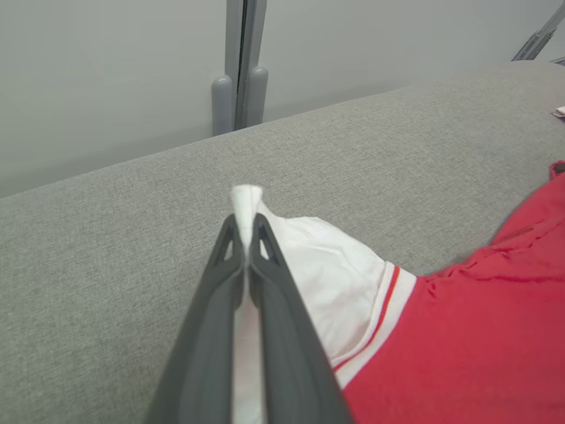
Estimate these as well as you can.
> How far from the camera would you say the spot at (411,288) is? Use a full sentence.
The range from the camera to the spot at (411,288) is 0.185m.
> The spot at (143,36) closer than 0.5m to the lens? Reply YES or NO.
YES
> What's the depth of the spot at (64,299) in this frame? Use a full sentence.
Measured from the camera, the spot at (64,299) is 0.169m away.
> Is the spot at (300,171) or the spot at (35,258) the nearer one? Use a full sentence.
Looking at the spot at (300,171) and the spot at (35,258), what sits nearer the lens is the spot at (35,258).
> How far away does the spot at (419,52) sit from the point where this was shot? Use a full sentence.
From the viewpoint of this photo, the spot at (419,52) is 0.707m away.
